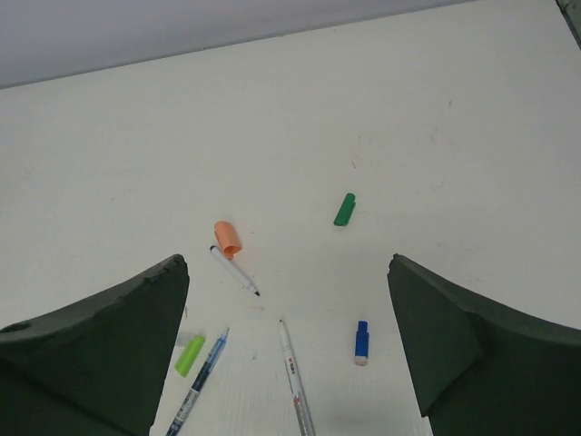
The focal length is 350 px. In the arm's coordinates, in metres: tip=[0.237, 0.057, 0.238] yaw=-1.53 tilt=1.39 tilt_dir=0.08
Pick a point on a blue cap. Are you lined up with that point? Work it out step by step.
Blue cap: at (361, 342)
Where the gripper would land, going straight down: (343, 348)
Gap right in the image ≈ 0.018 m
Gap up in the image ≈ 0.002 m
Image right, in the arm's axes = (cos(yaw), sin(yaw)) = (cos(-1.53), sin(-1.53)) = (0.041, -0.999)
Image up, in the arm's axes = (-sin(yaw), cos(yaw)) = (0.999, 0.041)
Move = gap right · image right + gap up · image up = 0.018 · (0.041, -0.999) + 0.002 · (0.999, 0.041) = (0.003, -0.018) m
Target = tip + move = (0.237, 0.057) + (0.003, -0.018) = (0.240, 0.039) m
Length of the move = √(0.003² + (-0.018)²) = 0.018 m
Lined up (within 0.02 m)? 0.018 < 0.02, so yes
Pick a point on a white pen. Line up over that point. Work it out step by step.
White pen: at (295, 381)
Where the gripper would land, going straight down: (343, 348)
Gap right in the image ≈ -0.048 m
Gap up in the image ≈ -0.029 m
Image right, in the arm's axes = (cos(yaw), sin(yaw)) = (cos(-1.53), sin(-1.53)) = (0.041, -0.999)
Image up, in the arm's axes = (-sin(yaw), cos(yaw)) = (0.999, 0.041)
Move = gap right · image right + gap up · image up = -0.048 · (0.041, -0.999) + (-0.029) · (0.999, 0.041) = (-0.031, 0.047) m
Target = tip + move = (0.237, 0.057) + (-0.031, 0.047) = (0.206, 0.104) m
Length of the move = √((-0.031)² + 0.047²) = 0.056 m
Lined up before moving (within 0.02 m)? 0.056 ≥ 0.02, so no
